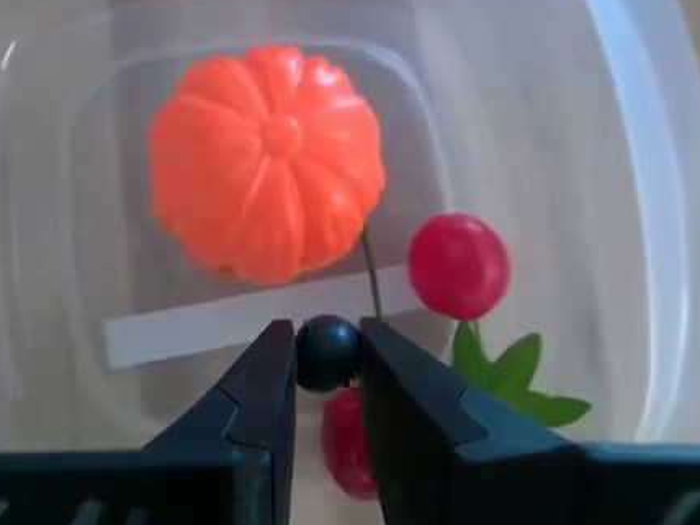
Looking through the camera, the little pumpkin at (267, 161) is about 106mm away.
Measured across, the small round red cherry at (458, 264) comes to 26mm.
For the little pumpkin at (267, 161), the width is 51mm.
